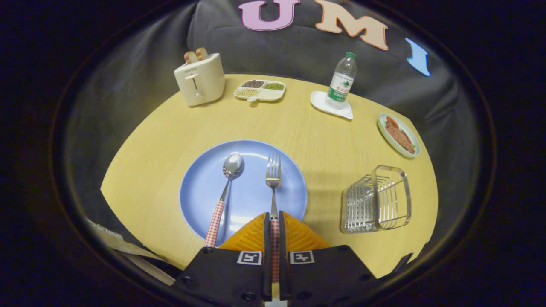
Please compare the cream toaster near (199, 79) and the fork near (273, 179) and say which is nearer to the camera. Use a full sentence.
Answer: Checking the cream toaster near (199, 79) against the fork near (273, 179), the one with less depth is the fork.
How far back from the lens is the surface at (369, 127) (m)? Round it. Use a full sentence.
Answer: The distance between the lens and the surface at (369, 127) is 0.36 metres.
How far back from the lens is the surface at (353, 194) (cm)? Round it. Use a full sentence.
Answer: The z-distance from the camera to the surface at (353, 194) is 20 centimetres.
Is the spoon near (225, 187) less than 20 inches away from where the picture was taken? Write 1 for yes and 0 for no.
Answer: 1
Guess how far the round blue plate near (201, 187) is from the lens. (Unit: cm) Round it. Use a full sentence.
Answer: In camera coordinates, the round blue plate near (201, 187) has a depth of 22 centimetres.
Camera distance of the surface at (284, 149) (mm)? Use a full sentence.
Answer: Along the camera's viewing axis, the surface at (284, 149) is 292 millimetres out.
